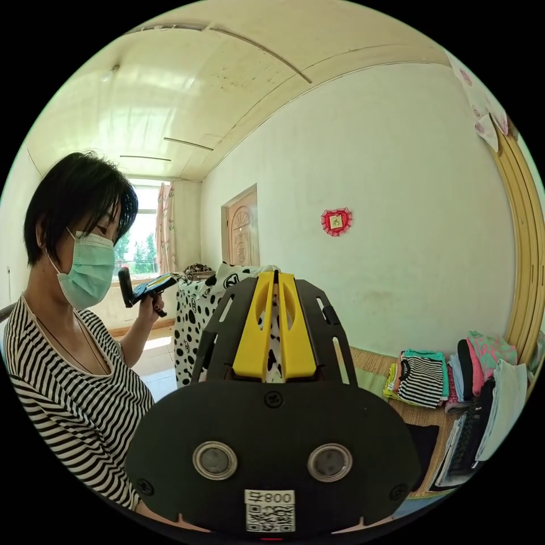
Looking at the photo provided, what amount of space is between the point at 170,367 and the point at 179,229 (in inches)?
103.62

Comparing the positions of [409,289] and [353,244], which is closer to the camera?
[409,289]

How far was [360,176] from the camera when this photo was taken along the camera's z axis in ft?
3.458

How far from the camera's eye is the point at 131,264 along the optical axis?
7.684 ft

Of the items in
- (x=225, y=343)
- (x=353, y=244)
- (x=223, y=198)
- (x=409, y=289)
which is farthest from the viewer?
(x=223, y=198)

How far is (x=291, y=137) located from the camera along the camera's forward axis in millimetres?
1453

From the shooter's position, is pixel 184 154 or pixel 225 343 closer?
pixel 225 343

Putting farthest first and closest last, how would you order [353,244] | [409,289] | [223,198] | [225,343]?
[223,198]
[353,244]
[409,289]
[225,343]

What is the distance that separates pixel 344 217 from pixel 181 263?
3.116 metres

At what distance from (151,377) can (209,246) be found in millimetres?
2460

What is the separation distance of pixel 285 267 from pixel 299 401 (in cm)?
166.9

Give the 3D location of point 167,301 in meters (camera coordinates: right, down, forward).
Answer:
(-2.163, 0.485, 2.805)

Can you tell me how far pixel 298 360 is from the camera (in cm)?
6.3

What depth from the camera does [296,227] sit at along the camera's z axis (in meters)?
1.568

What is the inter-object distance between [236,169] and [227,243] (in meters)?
1.270

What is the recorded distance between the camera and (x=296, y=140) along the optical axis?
55.66 inches

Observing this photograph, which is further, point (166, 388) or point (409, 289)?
point (166, 388)

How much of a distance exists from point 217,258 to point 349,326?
2422mm

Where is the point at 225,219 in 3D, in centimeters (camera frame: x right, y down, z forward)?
(-84.3, -101.0, 263.5)

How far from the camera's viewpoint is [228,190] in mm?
2422

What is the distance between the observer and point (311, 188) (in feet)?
4.572

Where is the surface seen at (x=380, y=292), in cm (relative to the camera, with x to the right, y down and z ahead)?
(82.5, 11.3, 106.0)

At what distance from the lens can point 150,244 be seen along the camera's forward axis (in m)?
2.591
